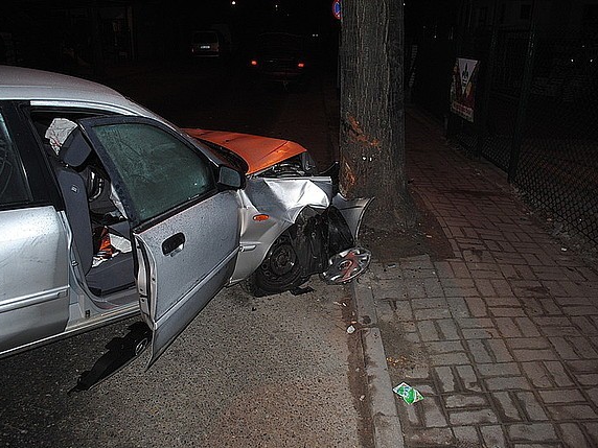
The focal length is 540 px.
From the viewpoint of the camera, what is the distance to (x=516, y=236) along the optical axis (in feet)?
19.2

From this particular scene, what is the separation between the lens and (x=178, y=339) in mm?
3956

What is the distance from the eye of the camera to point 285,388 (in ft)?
11.2

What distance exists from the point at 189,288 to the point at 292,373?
36.3 inches

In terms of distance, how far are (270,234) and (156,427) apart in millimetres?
1579

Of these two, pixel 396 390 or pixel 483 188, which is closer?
pixel 396 390

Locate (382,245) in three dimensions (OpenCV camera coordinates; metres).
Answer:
(0.83, 0.22, 5.39)

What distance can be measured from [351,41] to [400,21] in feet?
2.09

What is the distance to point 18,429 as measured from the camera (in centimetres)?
300

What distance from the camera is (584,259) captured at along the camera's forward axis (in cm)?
529

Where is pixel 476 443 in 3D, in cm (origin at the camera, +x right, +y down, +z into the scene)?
(97, 120, 295)

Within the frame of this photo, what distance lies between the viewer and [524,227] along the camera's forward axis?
20.1 ft

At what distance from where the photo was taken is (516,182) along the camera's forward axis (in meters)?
7.62

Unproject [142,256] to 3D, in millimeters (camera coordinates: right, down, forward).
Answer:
(-840, 174, 2891)

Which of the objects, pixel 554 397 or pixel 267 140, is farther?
pixel 267 140

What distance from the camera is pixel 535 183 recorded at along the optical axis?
750 cm

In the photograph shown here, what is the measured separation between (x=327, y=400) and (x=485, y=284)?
2.07 meters

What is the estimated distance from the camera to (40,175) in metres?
2.90

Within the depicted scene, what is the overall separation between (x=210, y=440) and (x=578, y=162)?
27.7 ft

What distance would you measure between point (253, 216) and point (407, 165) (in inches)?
218

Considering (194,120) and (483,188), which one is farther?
(194,120)

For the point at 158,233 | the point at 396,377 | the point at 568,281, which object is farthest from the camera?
the point at 568,281

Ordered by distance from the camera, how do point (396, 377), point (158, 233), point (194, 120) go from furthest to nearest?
point (194, 120), point (396, 377), point (158, 233)
